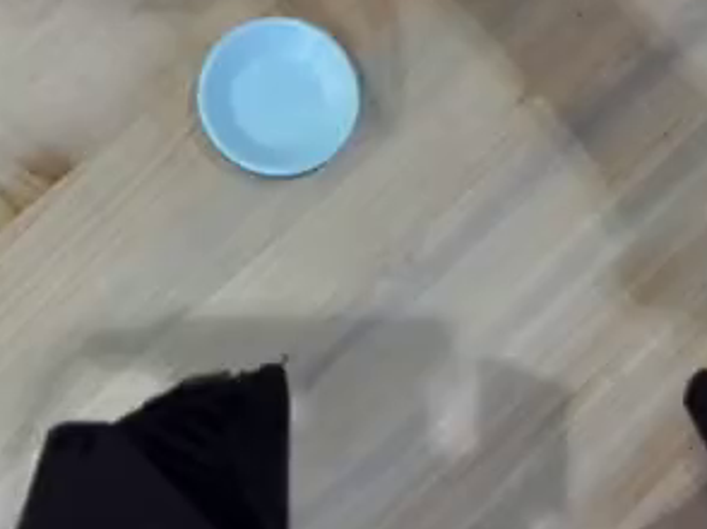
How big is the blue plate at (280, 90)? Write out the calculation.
Real size ≈ 7.9 cm
Edge pixels: (221, 40), (335, 154)
Apparent size = √((335 - 221)² + (154 - 40)²) = 161 px
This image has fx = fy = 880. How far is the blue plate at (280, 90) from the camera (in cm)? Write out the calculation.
Depth = focal length × real size / apparent size = 880 × 7.9 / 161 = 43.2 cm
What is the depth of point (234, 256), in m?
0.432
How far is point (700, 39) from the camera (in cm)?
45.7
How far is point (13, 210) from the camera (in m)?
0.426
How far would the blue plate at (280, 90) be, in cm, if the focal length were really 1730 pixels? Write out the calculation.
Depth = focal length × real size / apparent size = 1730 × 7.9 / 161 = 84.9 cm
